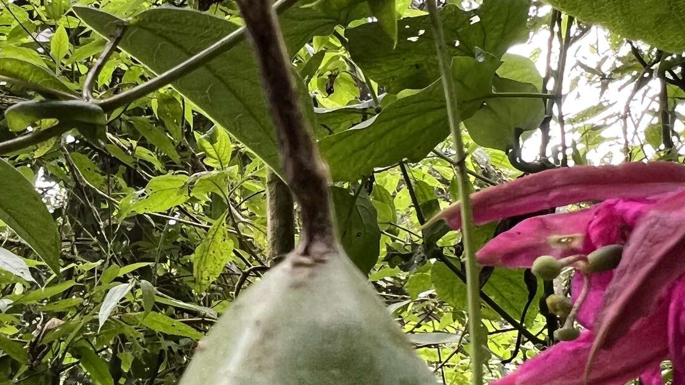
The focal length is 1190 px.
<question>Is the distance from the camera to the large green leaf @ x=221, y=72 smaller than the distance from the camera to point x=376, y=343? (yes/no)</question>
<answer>No</answer>
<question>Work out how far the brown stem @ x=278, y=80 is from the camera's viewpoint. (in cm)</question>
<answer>19.3 cm</answer>
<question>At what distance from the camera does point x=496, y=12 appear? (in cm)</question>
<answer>44.0 cm</answer>
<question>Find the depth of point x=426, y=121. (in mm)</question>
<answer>408 mm</answer>
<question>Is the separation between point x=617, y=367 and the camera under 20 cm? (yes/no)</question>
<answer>No</answer>
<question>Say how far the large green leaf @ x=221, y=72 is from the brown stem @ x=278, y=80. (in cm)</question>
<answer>12.5 cm</answer>
